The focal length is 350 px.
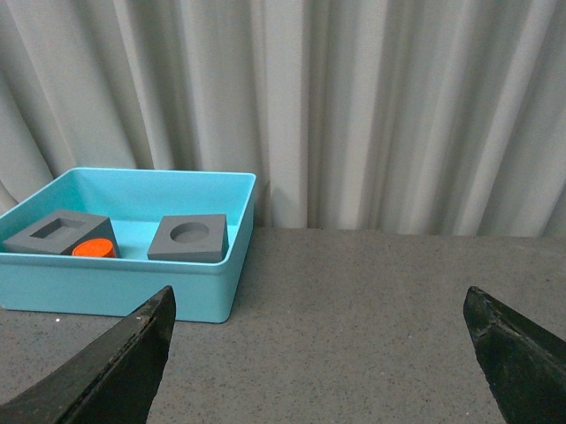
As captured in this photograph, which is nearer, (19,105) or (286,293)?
(286,293)

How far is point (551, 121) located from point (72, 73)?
28.29 inches

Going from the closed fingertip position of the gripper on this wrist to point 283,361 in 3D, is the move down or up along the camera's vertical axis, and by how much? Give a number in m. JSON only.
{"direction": "down", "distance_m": 0.137}

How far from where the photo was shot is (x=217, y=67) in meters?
0.509

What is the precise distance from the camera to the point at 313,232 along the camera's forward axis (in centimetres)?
60.5

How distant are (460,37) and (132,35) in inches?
17.38

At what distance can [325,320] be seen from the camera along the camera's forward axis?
0.437 m

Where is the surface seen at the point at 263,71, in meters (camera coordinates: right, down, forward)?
(-0.031, -0.217, 0.523)

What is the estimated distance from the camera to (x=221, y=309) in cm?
41.7

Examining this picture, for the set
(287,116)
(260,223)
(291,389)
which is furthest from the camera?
(260,223)

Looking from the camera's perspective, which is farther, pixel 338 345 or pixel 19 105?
pixel 19 105

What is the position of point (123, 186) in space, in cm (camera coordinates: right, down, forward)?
(-27.3, -5.0, 59.7)

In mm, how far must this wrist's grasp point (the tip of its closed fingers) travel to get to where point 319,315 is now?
360

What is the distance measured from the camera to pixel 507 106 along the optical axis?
51.1 centimetres

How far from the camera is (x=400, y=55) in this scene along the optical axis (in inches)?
20.04

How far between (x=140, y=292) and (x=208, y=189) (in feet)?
0.750

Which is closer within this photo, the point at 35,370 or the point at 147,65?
the point at 35,370

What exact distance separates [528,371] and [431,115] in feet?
1.737

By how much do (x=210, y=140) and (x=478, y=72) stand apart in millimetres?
417

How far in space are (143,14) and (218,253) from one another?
0.349m

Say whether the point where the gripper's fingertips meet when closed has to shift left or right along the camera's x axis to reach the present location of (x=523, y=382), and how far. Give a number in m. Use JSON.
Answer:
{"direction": "right", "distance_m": 0.046}

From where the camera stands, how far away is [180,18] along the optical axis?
481 millimetres

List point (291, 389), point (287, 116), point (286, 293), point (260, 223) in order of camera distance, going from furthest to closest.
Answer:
1. point (260, 223)
2. point (287, 116)
3. point (286, 293)
4. point (291, 389)

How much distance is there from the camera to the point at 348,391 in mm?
355

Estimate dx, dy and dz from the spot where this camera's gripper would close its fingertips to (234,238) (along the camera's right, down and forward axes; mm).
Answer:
(-65, 4, 312)

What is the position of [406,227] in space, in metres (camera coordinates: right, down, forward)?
(0.224, 0.020, 0.642)

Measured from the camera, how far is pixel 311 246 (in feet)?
1.873
